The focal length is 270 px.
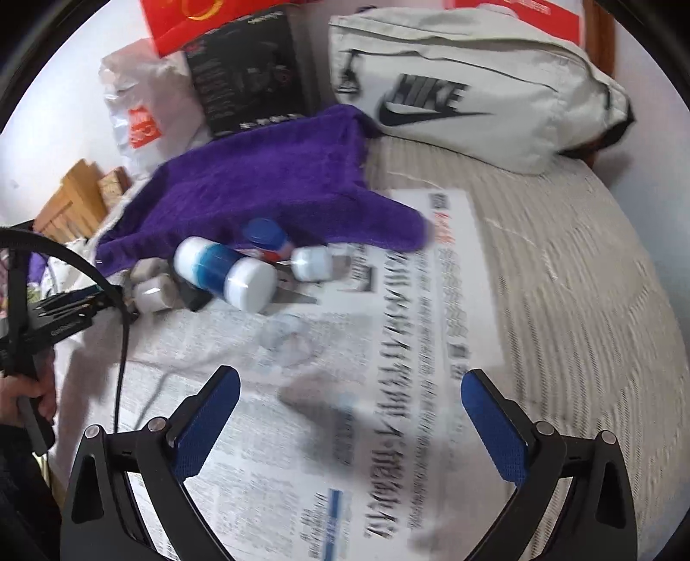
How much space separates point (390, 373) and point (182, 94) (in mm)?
559

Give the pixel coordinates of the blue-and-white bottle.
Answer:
(224, 270)

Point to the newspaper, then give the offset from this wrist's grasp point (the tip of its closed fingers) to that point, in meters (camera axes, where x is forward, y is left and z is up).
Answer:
[388,389], offset (0.004, -0.019, -0.014)

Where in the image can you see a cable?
[123, 345]

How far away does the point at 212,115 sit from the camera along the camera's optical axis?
1.225 feet

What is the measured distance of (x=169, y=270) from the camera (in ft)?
0.698

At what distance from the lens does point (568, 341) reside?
0.432 feet

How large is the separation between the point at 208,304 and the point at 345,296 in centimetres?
10.9

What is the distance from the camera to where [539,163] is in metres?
0.224

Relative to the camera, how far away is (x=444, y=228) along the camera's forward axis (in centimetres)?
19.1

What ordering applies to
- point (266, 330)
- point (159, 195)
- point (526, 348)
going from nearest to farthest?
point (526, 348) < point (266, 330) < point (159, 195)

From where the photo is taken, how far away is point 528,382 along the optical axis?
0.405 ft

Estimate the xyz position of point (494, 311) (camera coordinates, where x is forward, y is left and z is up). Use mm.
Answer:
(151, -91, -12)

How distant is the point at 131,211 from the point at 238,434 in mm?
351

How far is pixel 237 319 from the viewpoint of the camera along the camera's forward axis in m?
0.175

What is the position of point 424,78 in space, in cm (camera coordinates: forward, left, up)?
(21.7, -8.3, 24.0)

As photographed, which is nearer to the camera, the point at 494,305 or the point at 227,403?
the point at 227,403

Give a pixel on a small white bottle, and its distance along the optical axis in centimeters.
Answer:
(312,263), 17.2 centimeters

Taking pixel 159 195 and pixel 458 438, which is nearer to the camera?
pixel 458 438

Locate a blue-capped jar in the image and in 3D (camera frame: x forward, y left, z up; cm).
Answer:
(264, 235), at (17.5, 6.0, 4.0)

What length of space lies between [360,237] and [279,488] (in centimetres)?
17.3

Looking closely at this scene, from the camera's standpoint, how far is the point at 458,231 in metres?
0.187
